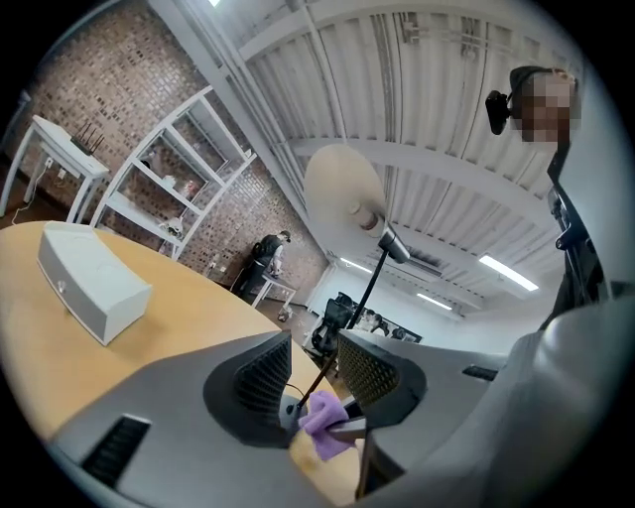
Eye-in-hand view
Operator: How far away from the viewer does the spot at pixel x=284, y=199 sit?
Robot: I'd say 3001 mm.
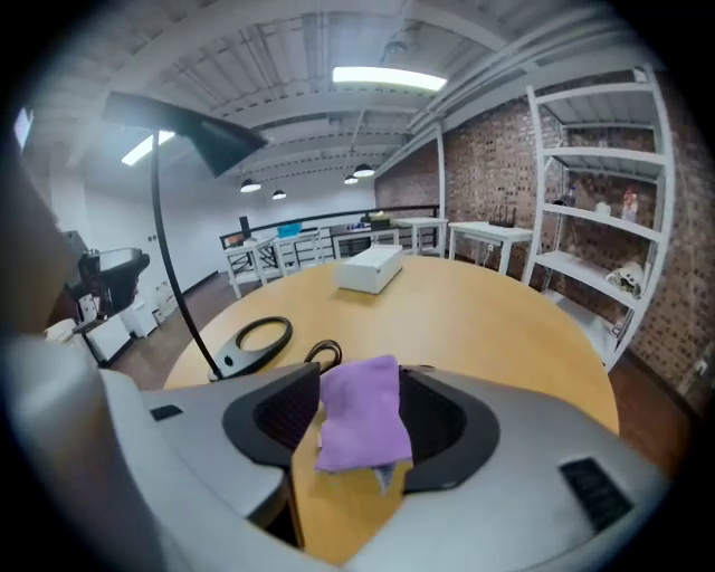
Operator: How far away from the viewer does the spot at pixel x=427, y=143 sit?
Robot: I'd say 2743 mm.
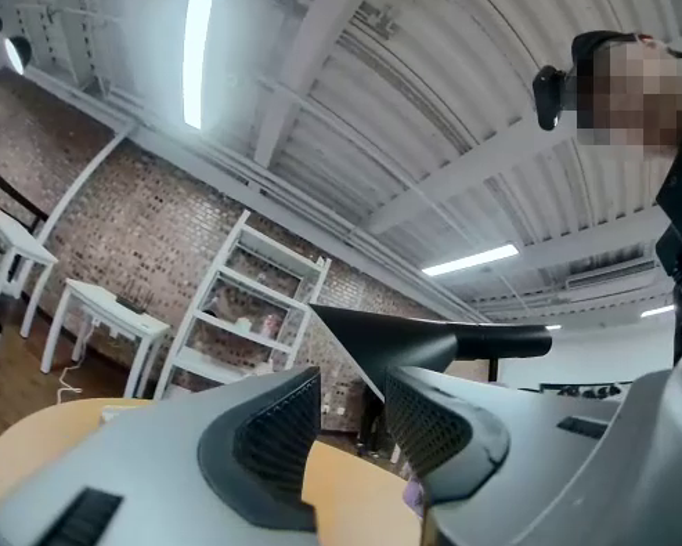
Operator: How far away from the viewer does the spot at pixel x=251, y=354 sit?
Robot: I'd say 2125 mm.
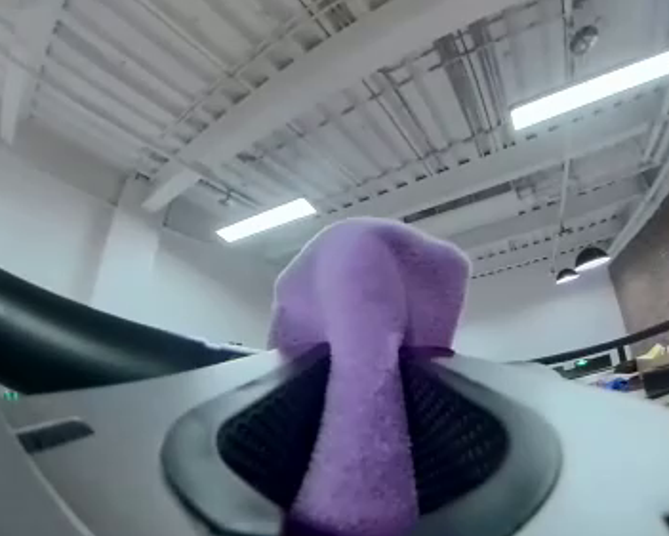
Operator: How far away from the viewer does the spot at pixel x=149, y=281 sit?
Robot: I'd say 2826 mm.
